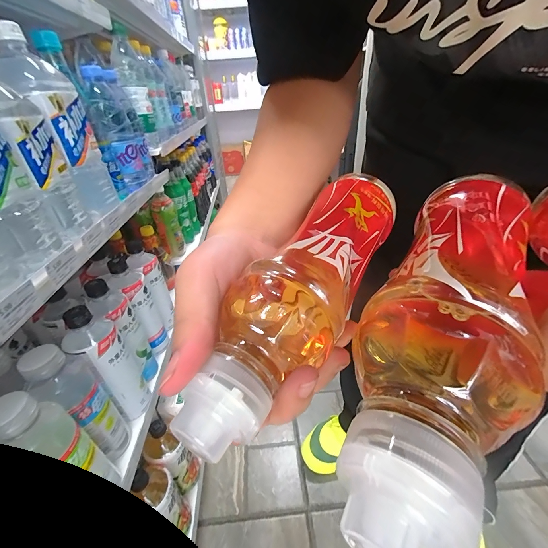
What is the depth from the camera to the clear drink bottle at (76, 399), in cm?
35.8
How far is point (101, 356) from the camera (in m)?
0.385
